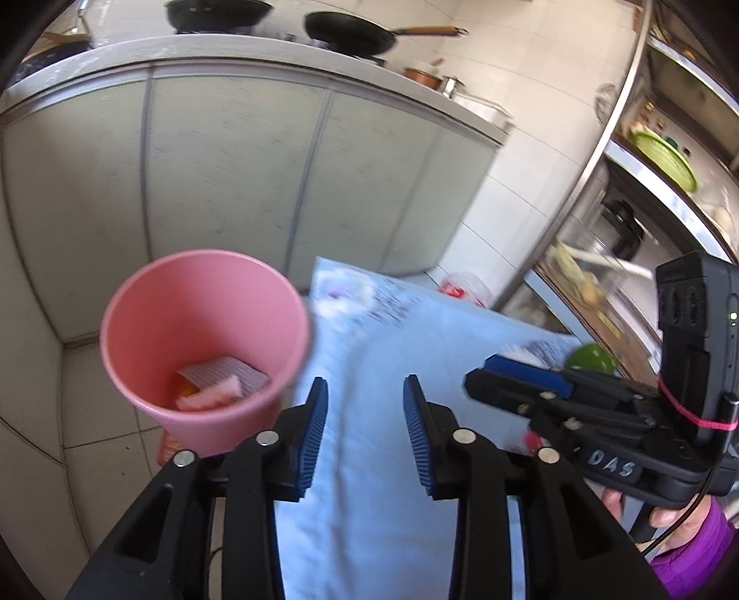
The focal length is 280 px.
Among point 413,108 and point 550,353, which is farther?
point 413,108

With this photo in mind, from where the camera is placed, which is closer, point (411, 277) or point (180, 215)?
point (180, 215)

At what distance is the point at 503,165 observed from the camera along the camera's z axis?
0.933 metres

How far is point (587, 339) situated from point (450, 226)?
78.4 cm

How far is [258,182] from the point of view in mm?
577

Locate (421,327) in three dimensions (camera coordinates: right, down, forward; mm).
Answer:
(67, 18, 352)

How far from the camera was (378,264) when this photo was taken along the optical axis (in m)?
1.074

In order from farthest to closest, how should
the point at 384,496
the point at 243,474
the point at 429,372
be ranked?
the point at 429,372 > the point at 384,496 > the point at 243,474

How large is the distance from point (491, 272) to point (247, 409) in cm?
112.9

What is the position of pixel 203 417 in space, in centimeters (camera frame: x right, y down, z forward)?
(-12.6, 8.0, 18.3)

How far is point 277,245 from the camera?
0.751 m

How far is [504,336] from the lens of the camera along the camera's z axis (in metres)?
0.399

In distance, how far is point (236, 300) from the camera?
35.2cm

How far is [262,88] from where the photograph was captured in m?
0.411

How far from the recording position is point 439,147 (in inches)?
30.89

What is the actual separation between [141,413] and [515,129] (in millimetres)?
1532

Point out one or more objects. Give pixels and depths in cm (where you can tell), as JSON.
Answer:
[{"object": "pink bin", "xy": [202, 346], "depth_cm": 38.3}, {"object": "metal shelf rack", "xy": [649, 218]}, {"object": "red-and-white plastic bag", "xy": [462, 288], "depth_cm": 103.7}, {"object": "light blue cloth-covered table", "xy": [393, 393], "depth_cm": 27.6}]

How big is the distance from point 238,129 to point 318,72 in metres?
0.209
